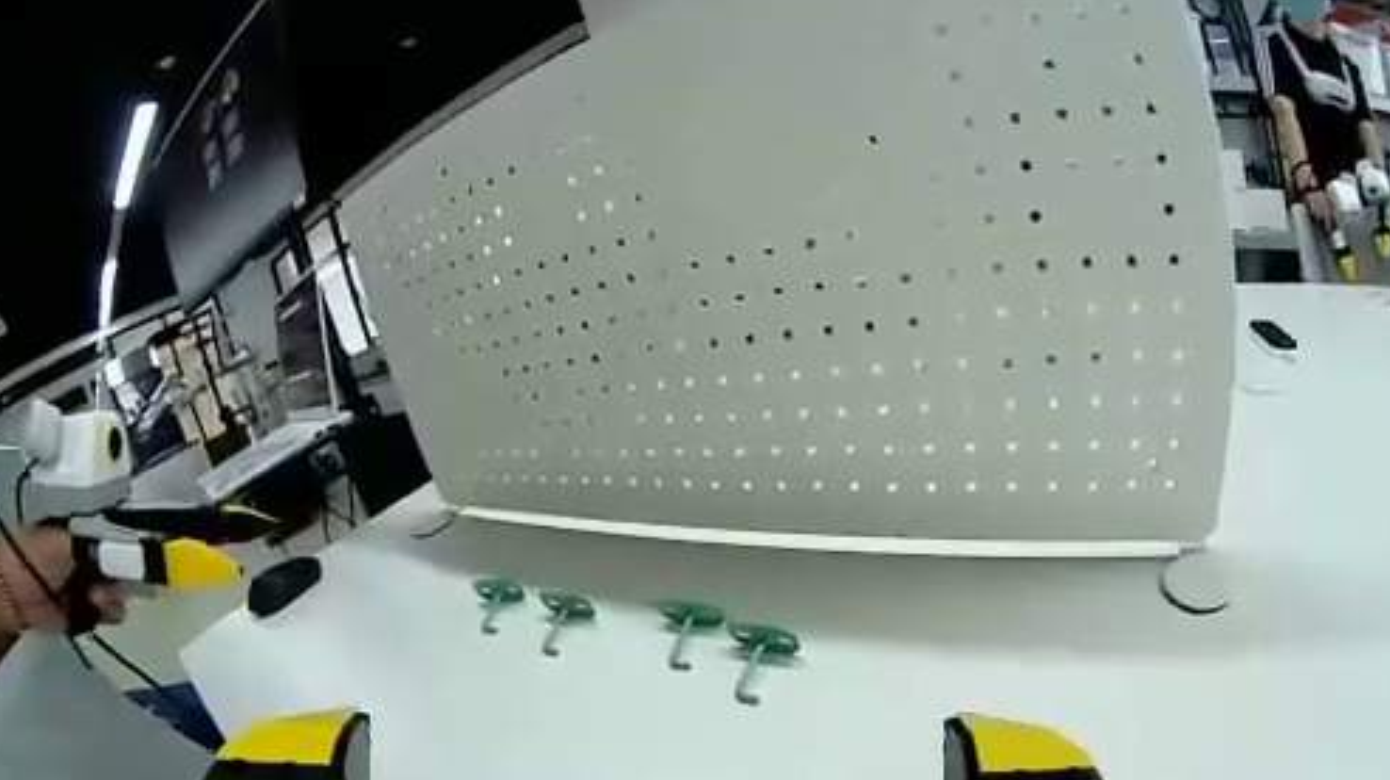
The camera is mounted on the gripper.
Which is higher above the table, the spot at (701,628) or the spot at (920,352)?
The spot at (920,352) is higher.
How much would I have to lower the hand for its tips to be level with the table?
The tips are 0.136 meters up.
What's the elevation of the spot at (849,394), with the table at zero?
It's 0.112 meters up.
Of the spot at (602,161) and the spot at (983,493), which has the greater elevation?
The spot at (602,161) is higher.
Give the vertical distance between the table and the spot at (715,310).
Its height is 0.175 meters.
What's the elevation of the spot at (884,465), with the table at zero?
It's 0.064 meters up.
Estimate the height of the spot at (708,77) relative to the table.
It's 0.317 meters up.
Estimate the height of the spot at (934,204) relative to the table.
It's 0.216 meters up.
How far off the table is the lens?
It's 0.232 meters up.
